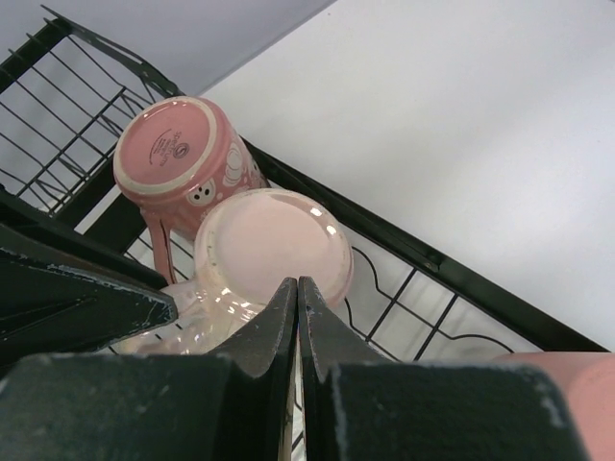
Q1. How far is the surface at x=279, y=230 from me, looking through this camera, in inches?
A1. approx. 8 inches

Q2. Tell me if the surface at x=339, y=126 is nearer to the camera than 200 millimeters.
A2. no

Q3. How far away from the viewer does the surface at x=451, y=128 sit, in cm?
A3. approx. 37 centimeters

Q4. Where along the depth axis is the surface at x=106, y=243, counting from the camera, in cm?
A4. approx. 35 centimeters

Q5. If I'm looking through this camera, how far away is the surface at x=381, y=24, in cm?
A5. approx. 44 centimeters

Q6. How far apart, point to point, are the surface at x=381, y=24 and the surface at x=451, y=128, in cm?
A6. approx. 17 centimeters

